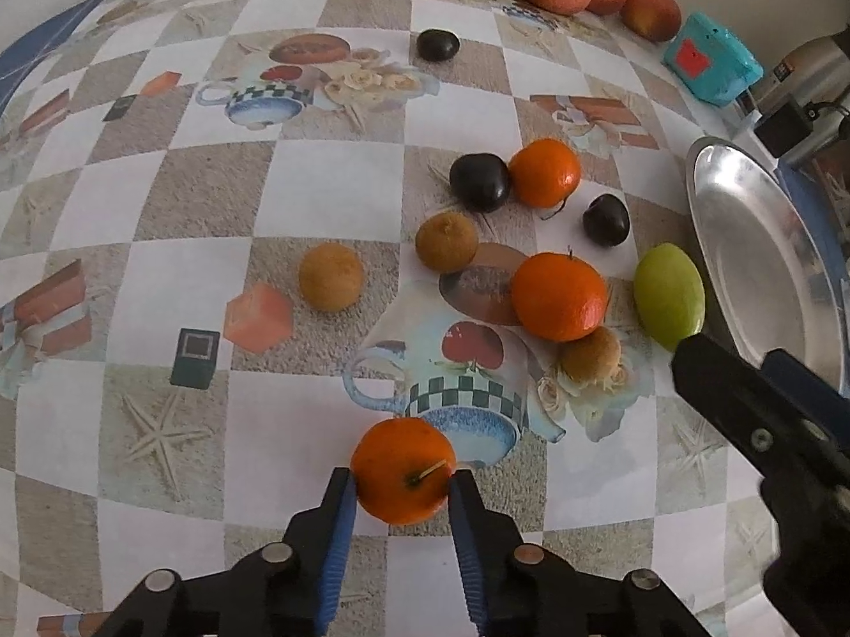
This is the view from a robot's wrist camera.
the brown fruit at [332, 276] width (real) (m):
0.025
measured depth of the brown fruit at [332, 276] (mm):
138
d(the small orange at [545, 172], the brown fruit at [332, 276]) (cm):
10.5
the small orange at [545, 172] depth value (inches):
5.9
